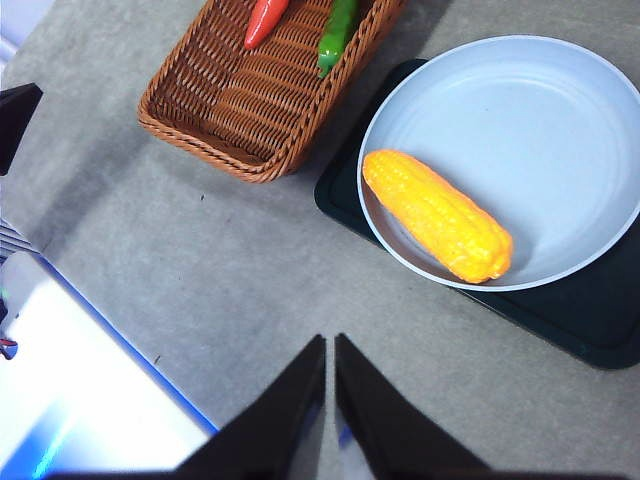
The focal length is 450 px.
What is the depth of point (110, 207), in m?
0.50
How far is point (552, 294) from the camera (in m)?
0.30
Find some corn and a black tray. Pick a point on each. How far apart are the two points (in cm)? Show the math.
Corn: at (437, 214), depth ≈ 30.8 cm
Black tray: at (590, 320), depth ≈ 28.7 cm
Gap across the image ≈ 11.4 cm
Depth gap = 30.8 - 28.7 = 2.1 cm
Straight-line distance = √(gap across the image² + depth gap²) = √(11.4² + 2.1²) = 11.6 cm
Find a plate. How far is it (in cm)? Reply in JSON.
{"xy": [560, 111], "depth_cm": 33.8}
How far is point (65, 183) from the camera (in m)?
0.54
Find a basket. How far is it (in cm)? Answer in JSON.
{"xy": [231, 150], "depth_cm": 41.0}
